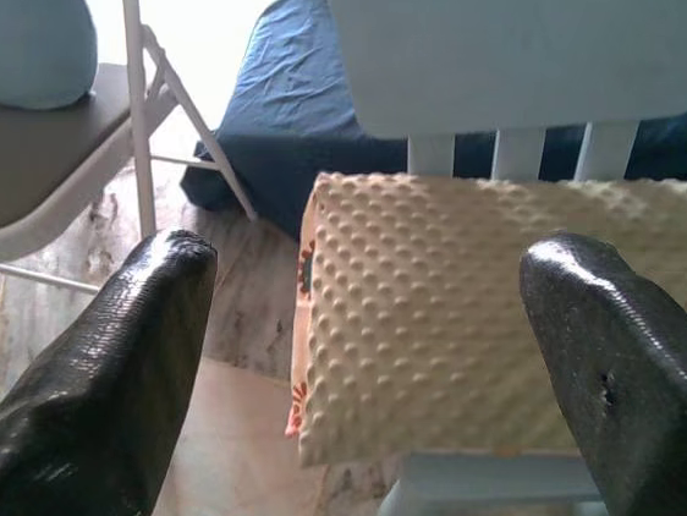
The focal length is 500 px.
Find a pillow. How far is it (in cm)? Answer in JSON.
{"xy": [455, 307], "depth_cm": 42.2}
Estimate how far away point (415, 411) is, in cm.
39.3
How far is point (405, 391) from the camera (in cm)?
39.6
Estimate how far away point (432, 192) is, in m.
0.500
